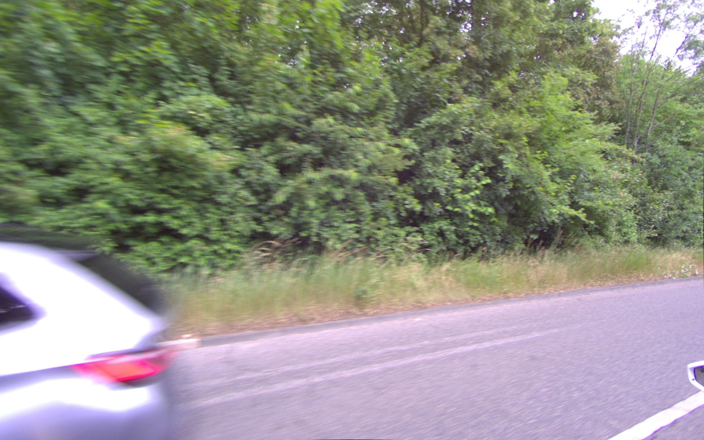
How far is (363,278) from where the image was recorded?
605cm

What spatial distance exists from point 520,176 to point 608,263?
11.1 ft

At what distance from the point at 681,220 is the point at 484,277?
9914 millimetres

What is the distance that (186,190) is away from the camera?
208 inches

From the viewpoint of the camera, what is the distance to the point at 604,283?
878 centimetres

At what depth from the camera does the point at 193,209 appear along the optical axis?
5.49 metres

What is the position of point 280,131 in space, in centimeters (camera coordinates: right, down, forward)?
(-125, -147, 608)

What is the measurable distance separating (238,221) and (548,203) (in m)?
6.87

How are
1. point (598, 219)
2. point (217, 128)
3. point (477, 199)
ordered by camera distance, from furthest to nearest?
point (598, 219), point (477, 199), point (217, 128)

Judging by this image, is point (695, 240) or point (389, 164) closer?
point (389, 164)

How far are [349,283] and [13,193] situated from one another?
4248 millimetres

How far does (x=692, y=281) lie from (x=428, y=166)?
28.3 ft

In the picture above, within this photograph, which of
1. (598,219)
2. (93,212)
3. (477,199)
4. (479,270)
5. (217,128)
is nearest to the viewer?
(93,212)

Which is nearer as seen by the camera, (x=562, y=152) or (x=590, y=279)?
(x=590, y=279)

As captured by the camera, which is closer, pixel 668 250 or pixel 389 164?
pixel 389 164

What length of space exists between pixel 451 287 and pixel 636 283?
577 cm

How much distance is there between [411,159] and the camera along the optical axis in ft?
24.3

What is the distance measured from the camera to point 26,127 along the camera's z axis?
476 centimetres

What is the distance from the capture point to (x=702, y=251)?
1206 cm

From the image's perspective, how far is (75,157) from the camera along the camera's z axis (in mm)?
4967

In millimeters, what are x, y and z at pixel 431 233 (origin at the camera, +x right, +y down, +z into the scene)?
(1706, 231, 7975)

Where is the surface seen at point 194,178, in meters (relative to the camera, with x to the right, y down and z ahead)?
(-2.28, -0.60, 5.13)

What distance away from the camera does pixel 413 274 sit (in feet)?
23.5
